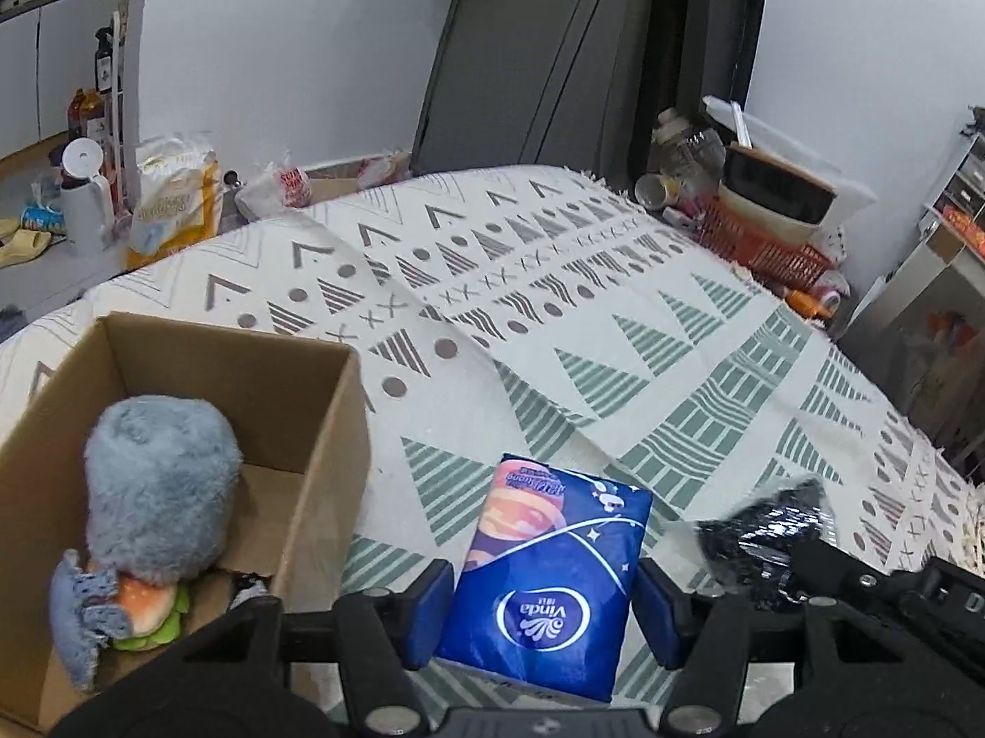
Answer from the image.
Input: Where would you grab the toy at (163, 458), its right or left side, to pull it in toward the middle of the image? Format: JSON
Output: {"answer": "right"}
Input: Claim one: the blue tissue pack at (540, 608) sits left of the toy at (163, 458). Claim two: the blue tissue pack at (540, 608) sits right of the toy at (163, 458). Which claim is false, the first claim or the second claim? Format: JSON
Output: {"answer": "the first claim"}
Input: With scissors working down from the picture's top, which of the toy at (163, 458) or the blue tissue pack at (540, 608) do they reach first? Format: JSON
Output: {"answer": "the toy"}
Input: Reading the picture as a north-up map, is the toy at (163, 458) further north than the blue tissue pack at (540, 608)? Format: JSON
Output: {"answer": "yes"}
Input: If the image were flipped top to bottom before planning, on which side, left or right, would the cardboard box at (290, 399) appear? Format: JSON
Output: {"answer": "left"}
